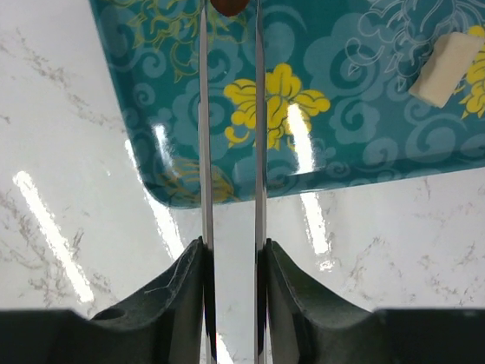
Estimate the cream-white square chocolate at x=445, y=69's real width, not how big it looks in the image.
=> 2.0 centimeters.
The teal flowered tray at x=346, y=140 — depth?
=> 20.8 centimeters.
